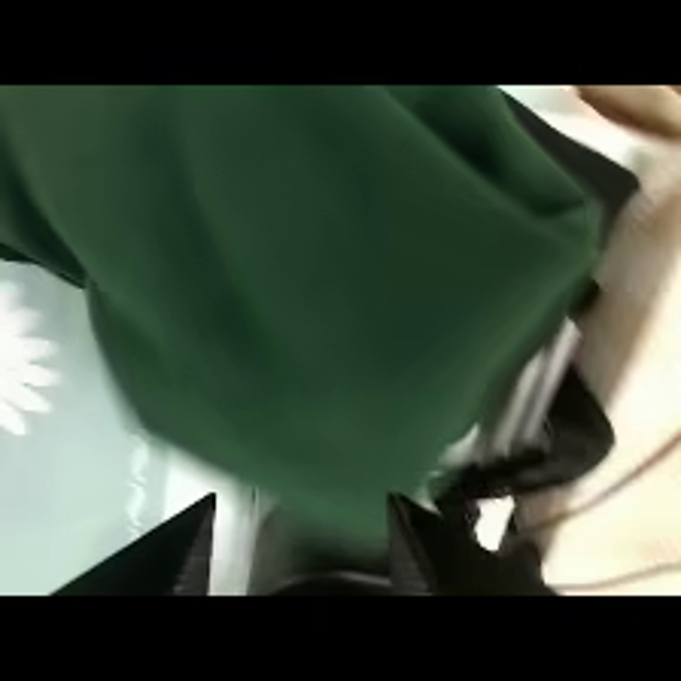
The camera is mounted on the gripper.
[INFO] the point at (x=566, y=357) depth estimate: 42.3 cm
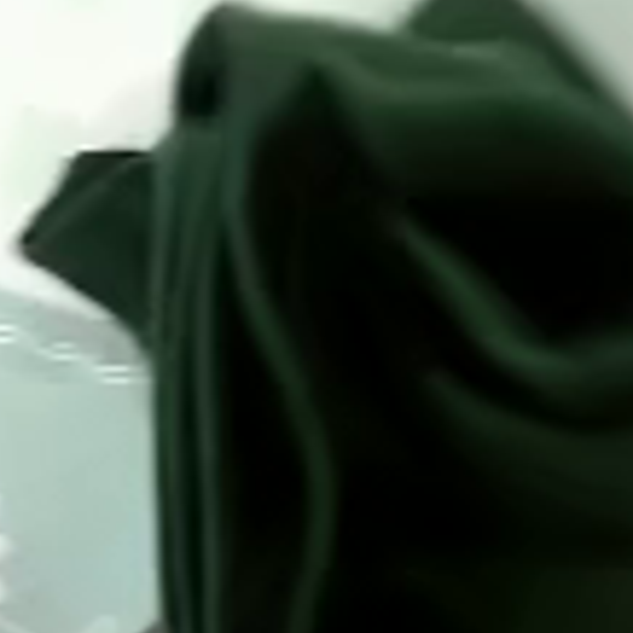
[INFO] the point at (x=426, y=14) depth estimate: 46.2 cm
